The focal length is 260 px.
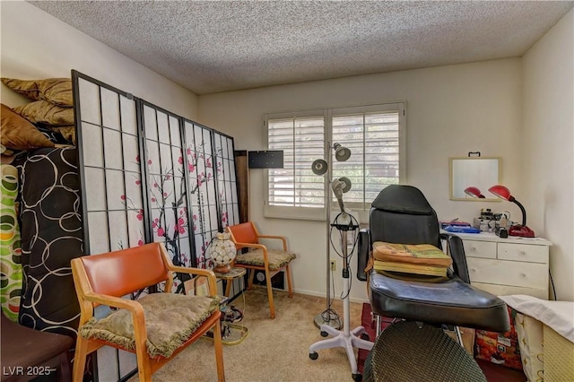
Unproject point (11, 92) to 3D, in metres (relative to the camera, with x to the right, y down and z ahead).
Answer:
(-1.79, -0.64, 1.68)

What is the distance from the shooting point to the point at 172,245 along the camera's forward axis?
7.39ft

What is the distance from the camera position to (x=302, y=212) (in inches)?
121

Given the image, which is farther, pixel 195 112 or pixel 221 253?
pixel 195 112

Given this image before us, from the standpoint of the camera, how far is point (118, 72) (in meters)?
2.37

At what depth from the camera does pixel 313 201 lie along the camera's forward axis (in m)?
3.02

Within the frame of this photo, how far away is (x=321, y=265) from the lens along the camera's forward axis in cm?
302

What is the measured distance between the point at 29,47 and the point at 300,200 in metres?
2.55

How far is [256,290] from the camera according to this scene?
3162mm

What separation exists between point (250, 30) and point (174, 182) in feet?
4.67

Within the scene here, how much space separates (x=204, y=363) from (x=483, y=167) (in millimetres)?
2968

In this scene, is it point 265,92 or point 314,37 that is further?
point 265,92

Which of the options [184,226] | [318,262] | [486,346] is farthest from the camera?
[318,262]

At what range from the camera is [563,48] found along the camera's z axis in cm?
188

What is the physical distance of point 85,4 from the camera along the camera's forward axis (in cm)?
174

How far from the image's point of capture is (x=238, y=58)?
8.21 ft

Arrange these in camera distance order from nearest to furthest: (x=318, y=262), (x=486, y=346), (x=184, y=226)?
(x=486, y=346)
(x=184, y=226)
(x=318, y=262)

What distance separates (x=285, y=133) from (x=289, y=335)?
7.00ft

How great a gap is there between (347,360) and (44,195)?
227 centimetres

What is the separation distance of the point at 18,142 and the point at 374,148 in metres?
2.81

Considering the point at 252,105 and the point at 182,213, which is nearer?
the point at 182,213

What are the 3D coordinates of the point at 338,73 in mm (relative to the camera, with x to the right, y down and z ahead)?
(563, -1277, 2828)

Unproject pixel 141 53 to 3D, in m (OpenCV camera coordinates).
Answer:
(-1.34, -1.26, 2.38)
